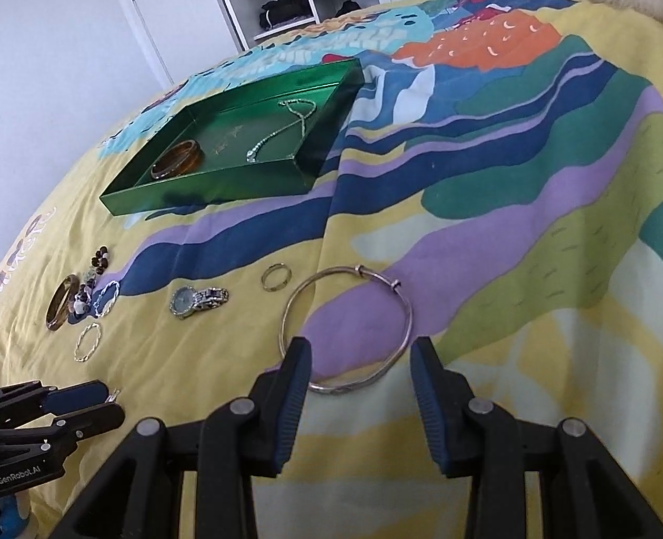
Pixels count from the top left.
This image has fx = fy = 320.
the depth at the point at column 633, row 182, in centimetres? Say it as you would aloud. nine centimetres
Guess how far the point at column 114, row 344 is from the lens. In centimetres, please. Say it as you would aloud. twenty-one centimetres
For this image, is the point at column 469, row 8 less than 30 centimetres away from the camera? nope
How far does the point at column 169, row 64 lie from the point of view of this shot, in centimetres? Say it as you would aloud. one hundred ninety-four centimetres
Is the point at column 619, row 373 nearer the camera than the point at column 559, row 69 is? yep
